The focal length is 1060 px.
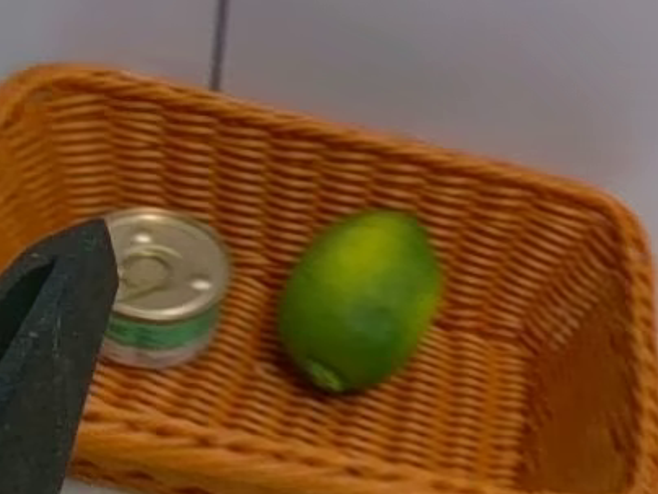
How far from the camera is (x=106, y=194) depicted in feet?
1.68

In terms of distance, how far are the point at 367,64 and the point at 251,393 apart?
0.15m

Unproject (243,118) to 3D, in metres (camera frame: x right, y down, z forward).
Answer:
(-0.037, -0.057, 0.484)

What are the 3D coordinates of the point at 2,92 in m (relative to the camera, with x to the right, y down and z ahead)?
(-0.136, -0.065, 0.464)

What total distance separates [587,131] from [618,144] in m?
0.02

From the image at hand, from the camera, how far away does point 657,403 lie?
39.4cm

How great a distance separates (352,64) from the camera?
475 mm

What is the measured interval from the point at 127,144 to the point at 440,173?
0.472 ft

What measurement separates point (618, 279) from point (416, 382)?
10.5 centimetres

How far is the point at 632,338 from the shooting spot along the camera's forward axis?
16.46 inches

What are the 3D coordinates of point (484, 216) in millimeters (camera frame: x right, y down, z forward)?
(74, -14, 493)

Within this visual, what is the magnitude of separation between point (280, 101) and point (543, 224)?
13.3cm

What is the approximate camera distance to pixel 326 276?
44.0 centimetres

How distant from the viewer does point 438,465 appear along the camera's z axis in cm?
45.5

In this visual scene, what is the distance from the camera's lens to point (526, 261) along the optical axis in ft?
1.64

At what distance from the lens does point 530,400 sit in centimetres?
48.6

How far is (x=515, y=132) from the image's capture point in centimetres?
48.7

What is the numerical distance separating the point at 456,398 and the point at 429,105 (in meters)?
0.14
